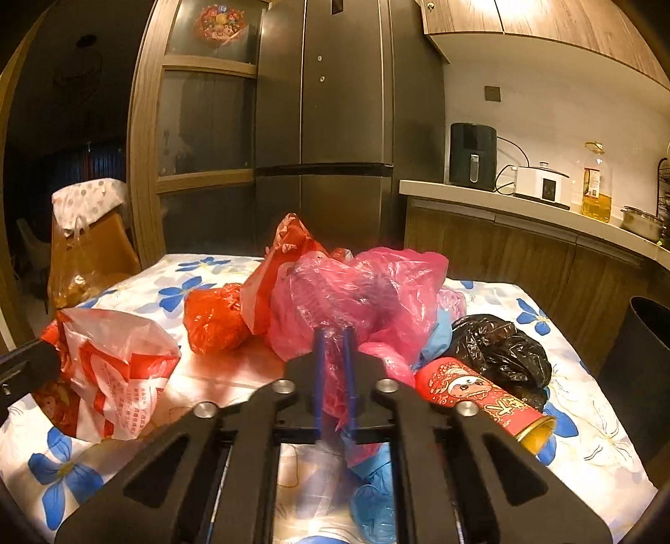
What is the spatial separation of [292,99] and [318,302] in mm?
1046

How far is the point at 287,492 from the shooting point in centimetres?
10.6

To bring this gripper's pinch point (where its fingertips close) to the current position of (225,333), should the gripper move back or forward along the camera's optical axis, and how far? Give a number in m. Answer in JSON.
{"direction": "forward", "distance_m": 0.066}

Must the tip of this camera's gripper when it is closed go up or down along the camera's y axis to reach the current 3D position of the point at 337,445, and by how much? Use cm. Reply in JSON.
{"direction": "down", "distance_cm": 7.4}

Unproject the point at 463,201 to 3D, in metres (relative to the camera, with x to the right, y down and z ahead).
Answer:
(0.411, -0.227, 0.722)

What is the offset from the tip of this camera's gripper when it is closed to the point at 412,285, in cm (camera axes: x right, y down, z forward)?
(4.1, -3.0, 0.2)

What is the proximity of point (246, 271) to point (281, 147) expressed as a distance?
2.581 feet

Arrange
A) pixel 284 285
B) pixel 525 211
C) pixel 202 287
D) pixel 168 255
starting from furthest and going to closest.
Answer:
pixel 525 211 → pixel 168 255 → pixel 202 287 → pixel 284 285

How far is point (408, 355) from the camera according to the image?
11.8cm

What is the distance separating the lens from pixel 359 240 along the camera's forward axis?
0.89 metres

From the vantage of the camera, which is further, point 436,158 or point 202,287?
point 436,158

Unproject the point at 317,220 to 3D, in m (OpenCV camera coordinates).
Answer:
(-0.061, -0.204, 0.978)

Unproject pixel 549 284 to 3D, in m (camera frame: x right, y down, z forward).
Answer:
(0.679, 0.033, 0.603)

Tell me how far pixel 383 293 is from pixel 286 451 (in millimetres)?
116

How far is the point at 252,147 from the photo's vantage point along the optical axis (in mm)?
1203

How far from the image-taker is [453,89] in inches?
39.77

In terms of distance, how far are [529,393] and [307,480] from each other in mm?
156

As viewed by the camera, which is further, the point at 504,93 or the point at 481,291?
the point at 504,93

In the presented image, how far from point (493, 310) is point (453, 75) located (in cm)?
135.6

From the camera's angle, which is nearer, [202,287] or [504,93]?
[202,287]

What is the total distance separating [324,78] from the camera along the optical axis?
2.457 feet

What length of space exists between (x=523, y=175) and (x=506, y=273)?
43.7cm

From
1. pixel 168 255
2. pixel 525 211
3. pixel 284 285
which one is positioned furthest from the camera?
pixel 525 211

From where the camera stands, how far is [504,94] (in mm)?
852

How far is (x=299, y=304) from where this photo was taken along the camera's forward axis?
0.14 metres

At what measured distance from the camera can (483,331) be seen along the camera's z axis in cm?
17.5

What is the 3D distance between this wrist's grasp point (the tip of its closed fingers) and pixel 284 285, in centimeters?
4.7
